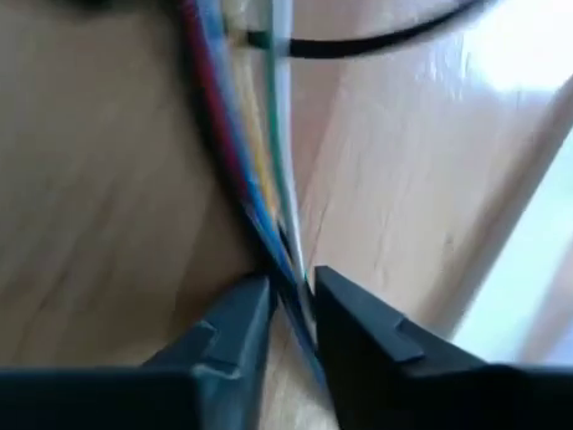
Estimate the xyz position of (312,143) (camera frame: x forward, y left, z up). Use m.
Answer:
(0.117, -0.007, 0.021)

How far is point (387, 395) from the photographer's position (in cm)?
6.4

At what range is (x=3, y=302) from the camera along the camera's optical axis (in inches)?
2.78

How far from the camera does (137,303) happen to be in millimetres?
87

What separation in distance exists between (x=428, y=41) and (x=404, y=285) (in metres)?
0.089

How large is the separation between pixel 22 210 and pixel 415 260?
0.127 m

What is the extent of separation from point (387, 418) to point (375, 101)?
99 millimetres

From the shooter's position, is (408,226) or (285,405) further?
(408,226)

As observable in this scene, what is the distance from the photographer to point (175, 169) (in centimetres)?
9.1

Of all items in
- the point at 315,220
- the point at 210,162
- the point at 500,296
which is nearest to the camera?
the point at 210,162

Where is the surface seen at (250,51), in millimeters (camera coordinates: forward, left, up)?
(103, 9, 42)

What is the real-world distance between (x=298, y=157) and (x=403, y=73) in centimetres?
5.7

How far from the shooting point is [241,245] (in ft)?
0.340

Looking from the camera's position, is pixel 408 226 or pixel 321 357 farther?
pixel 408 226

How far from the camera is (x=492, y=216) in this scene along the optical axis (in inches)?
7.35

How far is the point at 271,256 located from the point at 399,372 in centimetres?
5.3

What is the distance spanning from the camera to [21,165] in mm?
72

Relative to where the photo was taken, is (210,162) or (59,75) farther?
(210,162)

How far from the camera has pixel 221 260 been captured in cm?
10.0

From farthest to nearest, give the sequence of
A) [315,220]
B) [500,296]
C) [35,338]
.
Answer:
[500,296], [315,220], [35,338]

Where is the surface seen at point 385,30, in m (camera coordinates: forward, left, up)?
(0.136, -0.033, 0.061)

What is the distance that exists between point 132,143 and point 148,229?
0.063ft

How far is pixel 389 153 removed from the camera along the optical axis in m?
0.139
